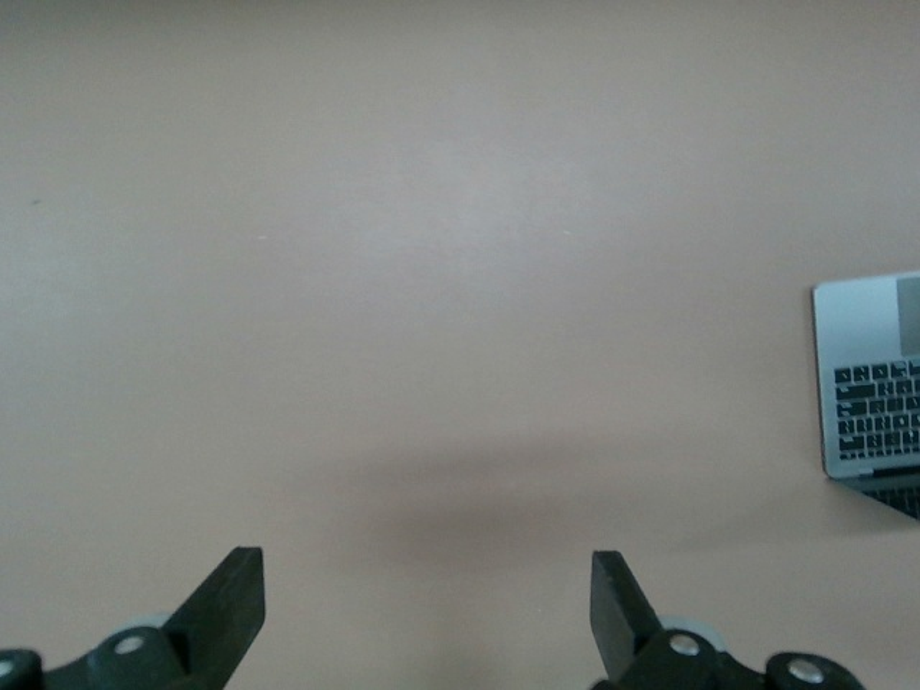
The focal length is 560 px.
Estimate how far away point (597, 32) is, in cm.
57.2
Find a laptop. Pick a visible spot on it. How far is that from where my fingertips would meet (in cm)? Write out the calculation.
Where the fingertips would meet: at (429, 561), depth ~ 16.4 cm
Laptop: at (876, 390), depth ~ 58.4 cm
Forward = object depth - fingertip depth = 58.4 - 16.4 = 42.0 cm
Right of the fingertips ~ 44.6 cm
Down from the fingertips ~ -2.1 cm
Distance = sqrt(forward**2 + right**2 + down**2) = sqrt(42.0**2 + 44.6**2 + (-2.1)**2) = 61.3 cm
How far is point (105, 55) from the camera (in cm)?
59.2
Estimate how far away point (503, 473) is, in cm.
61.0
